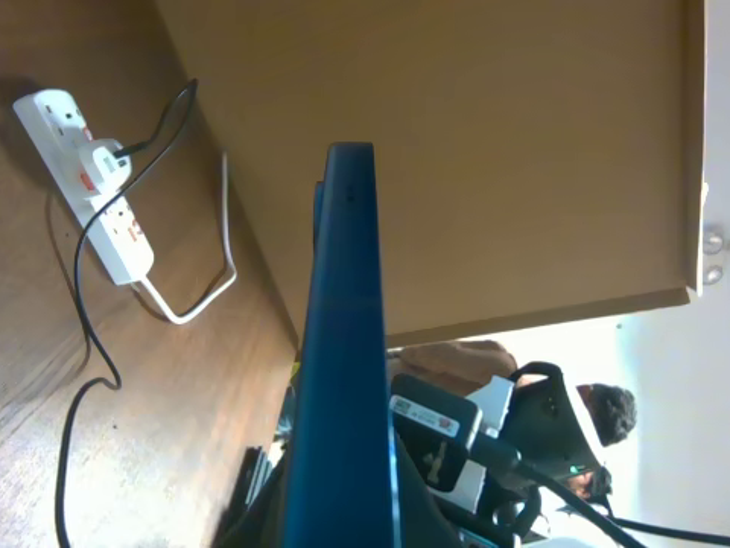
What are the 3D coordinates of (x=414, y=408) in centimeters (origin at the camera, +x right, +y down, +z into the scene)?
(2.1, 5.7, 20.8)

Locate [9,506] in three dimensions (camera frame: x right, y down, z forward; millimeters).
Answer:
(-272, 177, 370)

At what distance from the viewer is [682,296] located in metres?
0.907

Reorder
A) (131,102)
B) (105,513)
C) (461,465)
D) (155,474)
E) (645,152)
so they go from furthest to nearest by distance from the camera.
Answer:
(645,152), (131,102), (155,474), (105,513), (461,465)

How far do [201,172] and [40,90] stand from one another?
12.29 inches

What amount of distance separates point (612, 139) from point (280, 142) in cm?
55.6

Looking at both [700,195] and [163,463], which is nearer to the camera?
[163,463]

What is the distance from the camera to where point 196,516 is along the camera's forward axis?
23.15 inches

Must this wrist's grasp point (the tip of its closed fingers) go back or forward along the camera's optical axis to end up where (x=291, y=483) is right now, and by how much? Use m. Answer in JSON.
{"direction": "back", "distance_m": 0.029}

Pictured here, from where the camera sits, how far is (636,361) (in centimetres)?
300.9

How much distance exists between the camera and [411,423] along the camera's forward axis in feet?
0.674

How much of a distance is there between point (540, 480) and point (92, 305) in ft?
1.470

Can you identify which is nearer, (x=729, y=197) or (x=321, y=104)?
(x=321, y=104)

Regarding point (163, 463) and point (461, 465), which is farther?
point (163, 463)

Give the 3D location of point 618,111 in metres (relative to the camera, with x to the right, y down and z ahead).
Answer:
(0.403, -0.258, 0.787)

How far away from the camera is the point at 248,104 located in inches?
33.38

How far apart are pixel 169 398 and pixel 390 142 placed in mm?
533

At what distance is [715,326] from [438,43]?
9.500 ft

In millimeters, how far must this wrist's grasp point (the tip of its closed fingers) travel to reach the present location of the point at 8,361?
418

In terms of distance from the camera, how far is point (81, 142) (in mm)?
496

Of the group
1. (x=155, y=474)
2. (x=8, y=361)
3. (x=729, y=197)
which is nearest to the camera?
(x=8, y=361)

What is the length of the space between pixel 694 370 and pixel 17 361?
3.475 meters

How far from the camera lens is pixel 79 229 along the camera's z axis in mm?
507

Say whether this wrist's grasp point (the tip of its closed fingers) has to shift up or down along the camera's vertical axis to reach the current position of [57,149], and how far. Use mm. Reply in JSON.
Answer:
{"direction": "up", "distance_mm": 155}

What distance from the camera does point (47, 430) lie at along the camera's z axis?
417mm

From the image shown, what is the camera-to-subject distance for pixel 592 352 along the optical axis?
3019 millimetres

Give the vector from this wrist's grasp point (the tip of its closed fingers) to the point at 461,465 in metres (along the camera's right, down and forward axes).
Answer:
(0.043, 0.048, 0.116)
